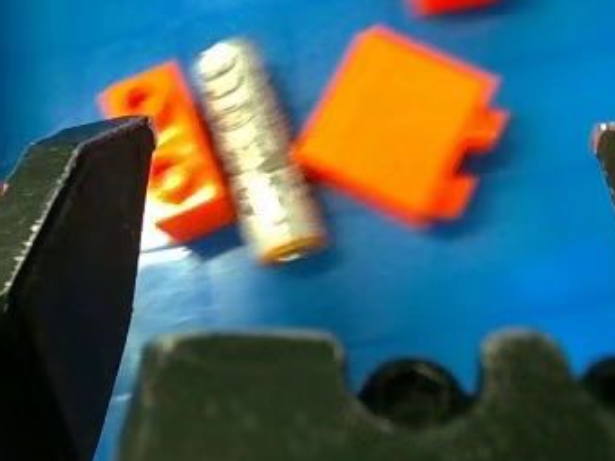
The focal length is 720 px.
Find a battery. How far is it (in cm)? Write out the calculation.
Location: (255, 149)
Edges: (221, 43), (293, 259)
Apparent size = √((293 - 221)² + (259 - 43)²) = 228 px
True size ≈ 5.1 cm
Depth = focal length × true size / apparent size = 720 × 5.1 / 228 = 16.1 cm
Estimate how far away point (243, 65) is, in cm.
16.0
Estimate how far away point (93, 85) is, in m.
0.177
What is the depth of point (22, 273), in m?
0.061
